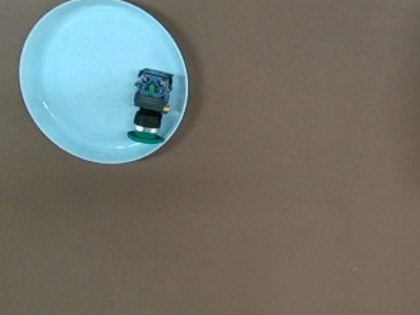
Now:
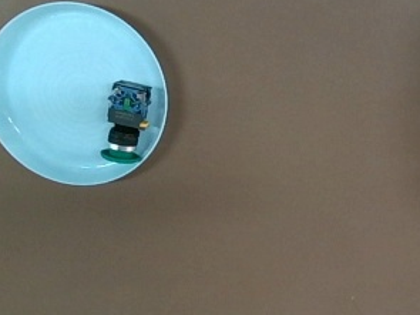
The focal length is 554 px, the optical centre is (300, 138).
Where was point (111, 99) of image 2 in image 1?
[137, 85]
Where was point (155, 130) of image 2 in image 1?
[177, 114]
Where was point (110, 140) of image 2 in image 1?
[136, 122]
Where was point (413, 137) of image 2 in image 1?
[411, 122]
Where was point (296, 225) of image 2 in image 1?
[304, 202]
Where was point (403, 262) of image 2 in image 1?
[401, 237]
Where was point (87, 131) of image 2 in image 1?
[115, 115]
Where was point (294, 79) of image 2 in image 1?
[303, 68]
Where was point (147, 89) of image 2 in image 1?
[169, 76]
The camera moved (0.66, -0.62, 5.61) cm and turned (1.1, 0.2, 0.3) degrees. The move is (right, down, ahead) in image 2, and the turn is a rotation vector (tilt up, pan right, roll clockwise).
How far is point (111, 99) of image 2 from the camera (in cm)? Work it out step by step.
In image 1: (137, 85)
Lens distortion: small
Without the rotation = (137, 85) rotated by (-1.1, -0.2, -0.3) degrees = (135, 97)
Shift in x = 135 - 111 = 24 px
Pixels from centre = 135 - 300 = -165 px
Depth = (focal length * move right - pixels from centre * move ahead) / shift = (554 * 0.66 - (-165) * 5.61) / 24 = (365.64 - (-925.65)) / 24 = 1291.29 / 24 = 53.8 cm
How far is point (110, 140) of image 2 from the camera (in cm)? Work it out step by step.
In image 1: (136, 122)
Lens distortion: small
Without the rotation = (136, 122) rotated by (-1.1, -0.2, -0.3) degrees = (134, 133)
Shift in x = 134 - 110 = 24 px
Pixels from centre = 134 - 300 = -166 px
Depth = (focal length * move right - pixels from centre * move ahead) / shift = (554 * 0.66 - (-166) * 5.61) / 24 = (365.64 - (-931.26)) / 24 = 1296.9 / 24 = 54.0 cm
